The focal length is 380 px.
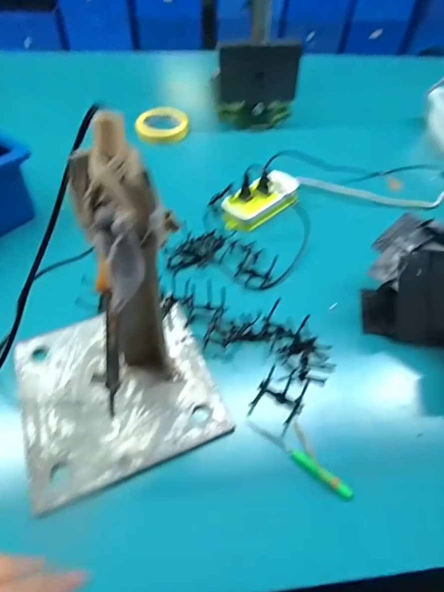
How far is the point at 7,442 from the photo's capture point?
0.372 m

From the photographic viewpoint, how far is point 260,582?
14.44 inches

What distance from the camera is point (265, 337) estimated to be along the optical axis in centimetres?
46.7

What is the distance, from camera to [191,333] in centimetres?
45.7

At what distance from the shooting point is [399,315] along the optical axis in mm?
322

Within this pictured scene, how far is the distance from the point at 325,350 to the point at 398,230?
7.29 inches

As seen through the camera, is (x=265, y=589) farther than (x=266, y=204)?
No

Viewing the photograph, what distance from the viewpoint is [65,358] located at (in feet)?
1.413

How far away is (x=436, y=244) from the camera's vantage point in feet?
1.490

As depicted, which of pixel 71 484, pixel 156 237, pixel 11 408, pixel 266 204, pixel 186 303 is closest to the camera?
pixel 156 237

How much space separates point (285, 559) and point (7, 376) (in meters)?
0.352

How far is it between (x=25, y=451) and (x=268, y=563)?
10.28 inches

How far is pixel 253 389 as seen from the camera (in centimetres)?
43.1

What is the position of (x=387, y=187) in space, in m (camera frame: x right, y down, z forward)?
(0.291, -0.191, 0.666)

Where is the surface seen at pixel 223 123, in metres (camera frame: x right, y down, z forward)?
(0.003, -0.377, 0.826)

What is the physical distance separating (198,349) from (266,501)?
6.89 inches

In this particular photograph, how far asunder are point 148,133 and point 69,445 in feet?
2.071

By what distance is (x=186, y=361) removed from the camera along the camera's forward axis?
17.12 inches

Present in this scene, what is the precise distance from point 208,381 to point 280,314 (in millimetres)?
118

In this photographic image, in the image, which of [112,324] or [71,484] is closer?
[112,324]

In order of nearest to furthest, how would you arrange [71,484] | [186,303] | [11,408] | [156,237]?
[156,237] < [71,484] < [11,408] < [186,303]

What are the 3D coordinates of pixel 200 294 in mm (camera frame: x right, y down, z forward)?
(-27, -2, 476)
